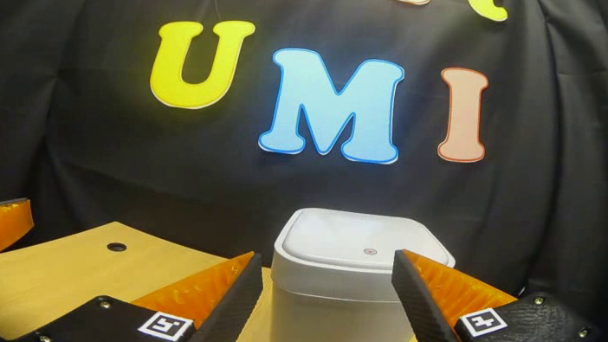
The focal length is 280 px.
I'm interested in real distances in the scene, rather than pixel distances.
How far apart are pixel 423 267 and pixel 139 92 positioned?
2.706 feet

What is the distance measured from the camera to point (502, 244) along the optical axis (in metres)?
0.71

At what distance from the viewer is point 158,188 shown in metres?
0.72

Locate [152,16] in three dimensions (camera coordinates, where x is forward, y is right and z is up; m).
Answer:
(0.637, -0.495, 0.520)

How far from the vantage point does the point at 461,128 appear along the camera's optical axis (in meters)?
0.69

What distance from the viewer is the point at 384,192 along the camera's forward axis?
71.4 centimetres

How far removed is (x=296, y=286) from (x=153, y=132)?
0.64 metres

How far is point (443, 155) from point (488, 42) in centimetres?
46.6

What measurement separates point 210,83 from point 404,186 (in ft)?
2.03

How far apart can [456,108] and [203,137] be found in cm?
71.7

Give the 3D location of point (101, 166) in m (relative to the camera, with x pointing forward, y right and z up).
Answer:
(0.682, -0.624, -0.011)

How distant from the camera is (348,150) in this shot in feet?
2.30

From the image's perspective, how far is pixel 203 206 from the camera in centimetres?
73.2

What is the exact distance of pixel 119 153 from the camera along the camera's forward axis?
27.10 inches

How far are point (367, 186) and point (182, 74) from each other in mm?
625

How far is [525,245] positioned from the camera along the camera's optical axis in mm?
703

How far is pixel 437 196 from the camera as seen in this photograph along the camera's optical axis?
0.71m

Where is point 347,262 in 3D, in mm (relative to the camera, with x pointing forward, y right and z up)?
(265, 42, -107)
